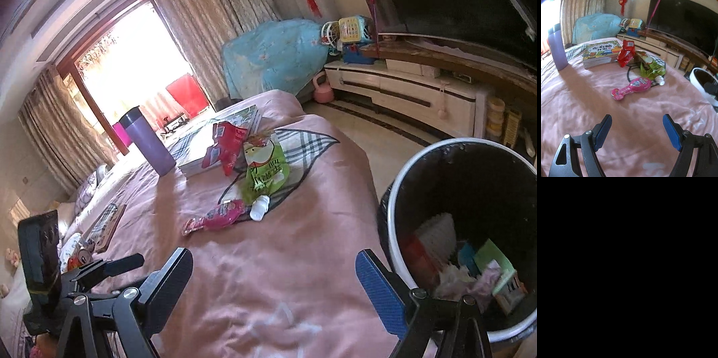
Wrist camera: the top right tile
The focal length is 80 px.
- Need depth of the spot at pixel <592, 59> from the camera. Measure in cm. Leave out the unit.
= 23.5
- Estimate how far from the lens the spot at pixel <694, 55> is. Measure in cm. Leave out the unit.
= 71.2
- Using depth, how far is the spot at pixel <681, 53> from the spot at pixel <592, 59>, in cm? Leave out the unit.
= 110.0
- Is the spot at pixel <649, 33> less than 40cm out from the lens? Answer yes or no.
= no
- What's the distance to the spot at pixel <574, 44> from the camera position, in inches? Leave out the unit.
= 56.7
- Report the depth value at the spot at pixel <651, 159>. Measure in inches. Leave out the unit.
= 3.8
